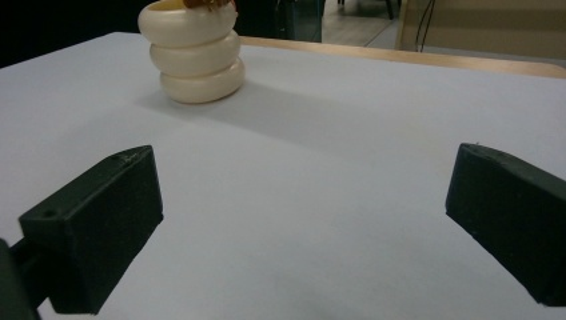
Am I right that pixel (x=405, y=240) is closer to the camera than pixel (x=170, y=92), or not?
yes
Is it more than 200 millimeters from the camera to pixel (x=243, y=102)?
yes
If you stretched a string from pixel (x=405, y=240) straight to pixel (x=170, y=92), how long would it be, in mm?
about 289 millimeters
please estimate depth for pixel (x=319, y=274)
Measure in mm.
about 164 millimeters
